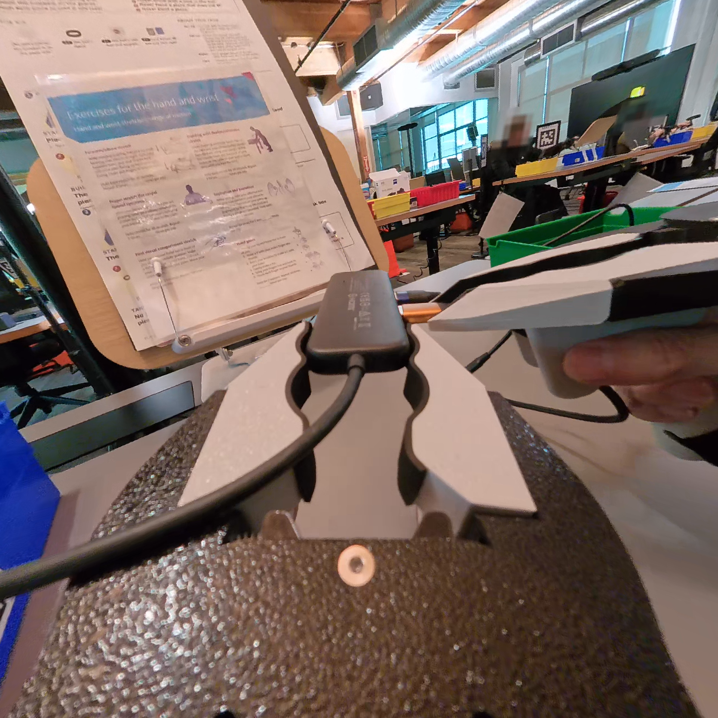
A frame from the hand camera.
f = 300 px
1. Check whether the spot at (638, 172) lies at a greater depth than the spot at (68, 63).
yes
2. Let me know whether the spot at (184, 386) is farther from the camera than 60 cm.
no
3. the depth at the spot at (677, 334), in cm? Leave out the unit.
11.2
